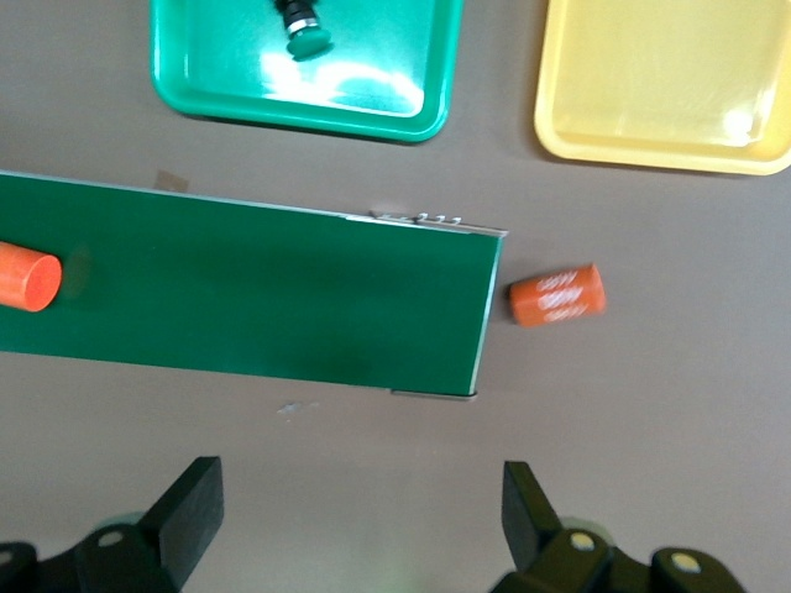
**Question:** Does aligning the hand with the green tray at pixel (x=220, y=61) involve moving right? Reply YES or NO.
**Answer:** NO

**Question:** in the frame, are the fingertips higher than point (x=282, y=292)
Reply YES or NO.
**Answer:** NO

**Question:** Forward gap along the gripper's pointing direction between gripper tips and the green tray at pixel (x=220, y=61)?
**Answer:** about 286 mm

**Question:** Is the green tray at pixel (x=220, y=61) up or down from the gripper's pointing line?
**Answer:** up

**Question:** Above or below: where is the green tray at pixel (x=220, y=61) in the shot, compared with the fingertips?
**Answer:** above

